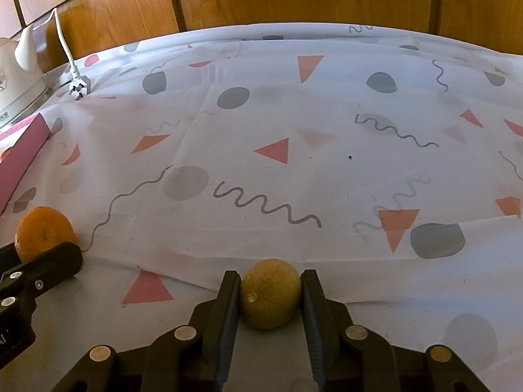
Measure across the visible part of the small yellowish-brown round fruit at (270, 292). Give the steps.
Physical size ≈ 2.9 cm
Edges: (270, 258), (270, 330)
Size in the image = 330 - 258 = 72 px
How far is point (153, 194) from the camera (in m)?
0.171
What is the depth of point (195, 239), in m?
0.145
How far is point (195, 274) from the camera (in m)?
0.130
